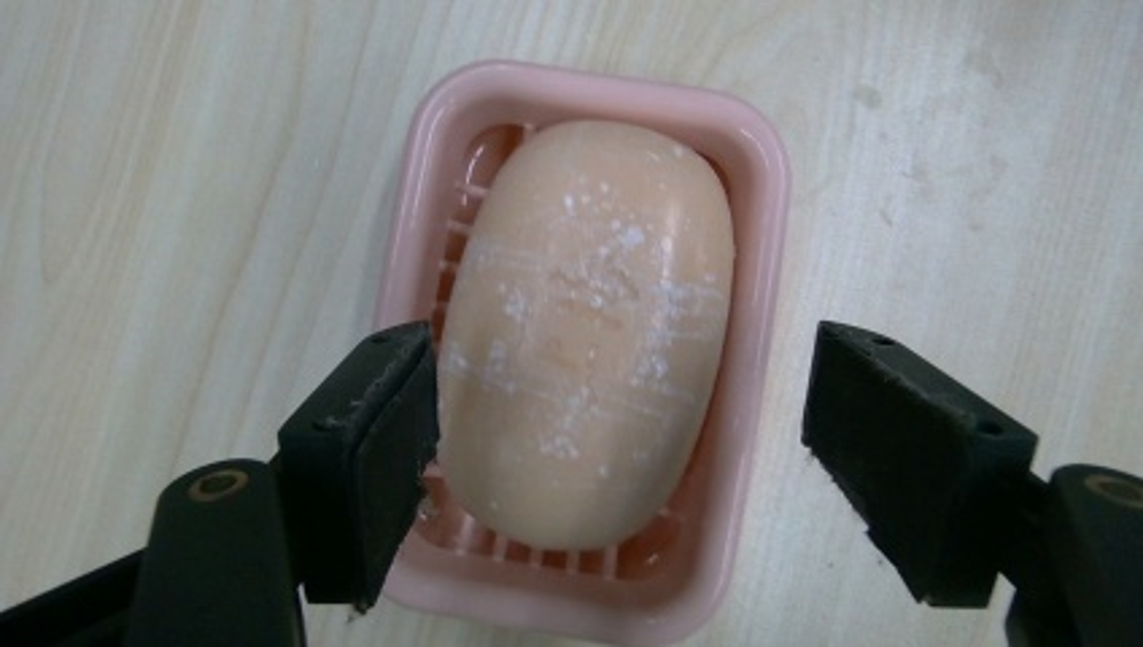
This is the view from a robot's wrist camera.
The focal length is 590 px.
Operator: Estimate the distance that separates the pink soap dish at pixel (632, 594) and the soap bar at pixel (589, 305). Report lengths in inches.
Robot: 2.6 inches
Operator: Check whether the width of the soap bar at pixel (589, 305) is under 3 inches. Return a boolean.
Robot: true
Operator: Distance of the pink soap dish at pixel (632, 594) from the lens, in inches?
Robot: 5.1 inches
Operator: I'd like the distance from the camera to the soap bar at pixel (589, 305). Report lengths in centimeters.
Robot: 11.4 centimeters
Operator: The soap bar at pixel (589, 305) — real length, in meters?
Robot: 0.090 meters
